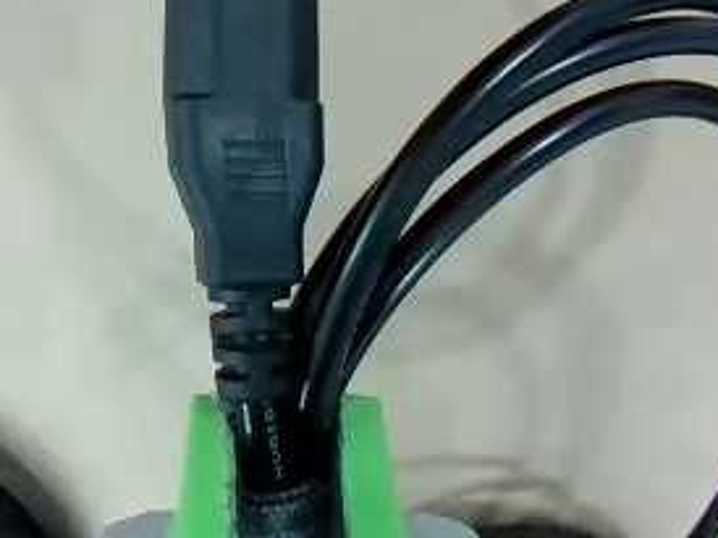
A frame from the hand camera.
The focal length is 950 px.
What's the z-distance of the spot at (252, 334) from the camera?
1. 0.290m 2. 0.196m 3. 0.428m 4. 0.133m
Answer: 4
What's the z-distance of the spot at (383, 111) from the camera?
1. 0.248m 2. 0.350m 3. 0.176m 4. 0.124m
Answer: 1
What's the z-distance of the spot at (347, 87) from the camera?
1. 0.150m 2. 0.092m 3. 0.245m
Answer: 3
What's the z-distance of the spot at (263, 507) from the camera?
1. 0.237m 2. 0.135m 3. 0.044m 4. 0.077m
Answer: 2
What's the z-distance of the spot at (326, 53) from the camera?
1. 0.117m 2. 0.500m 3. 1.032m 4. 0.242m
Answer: 4
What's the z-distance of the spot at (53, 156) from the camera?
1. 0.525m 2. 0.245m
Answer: 2
